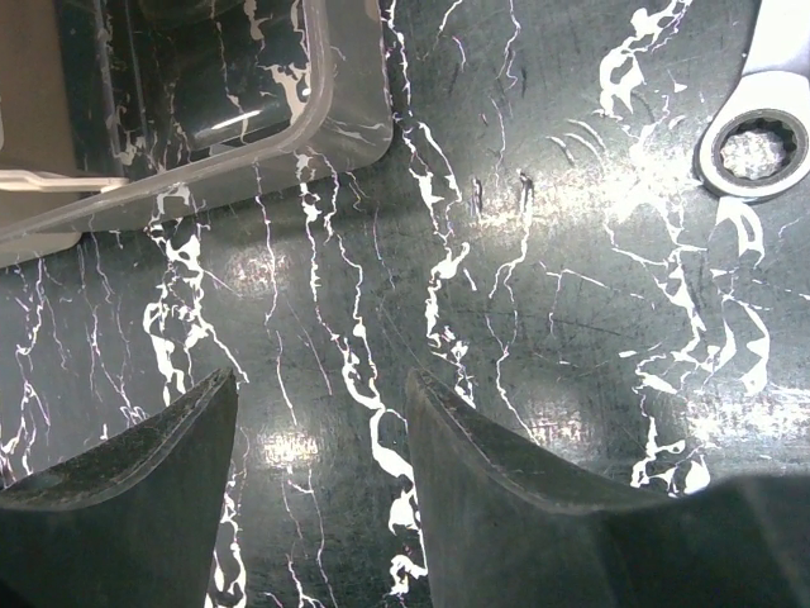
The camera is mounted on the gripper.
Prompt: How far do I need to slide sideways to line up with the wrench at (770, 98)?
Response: right: 6.7 in

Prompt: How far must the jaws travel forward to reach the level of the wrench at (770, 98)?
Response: approx. 4.0 in

